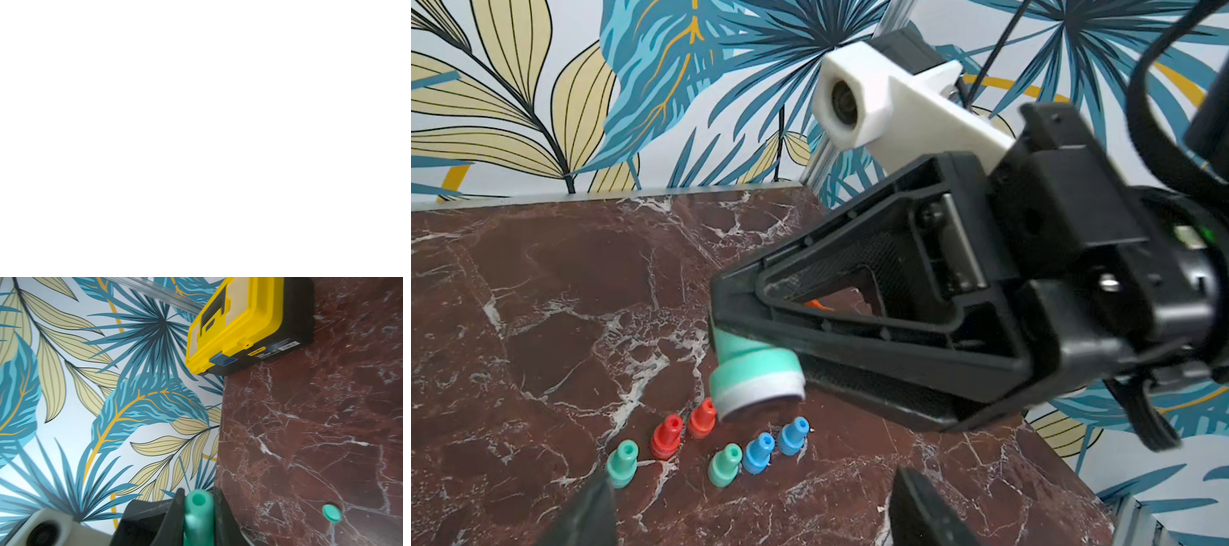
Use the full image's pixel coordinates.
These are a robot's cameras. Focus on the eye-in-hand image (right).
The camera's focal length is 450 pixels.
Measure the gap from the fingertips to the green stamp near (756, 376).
1.1 in.
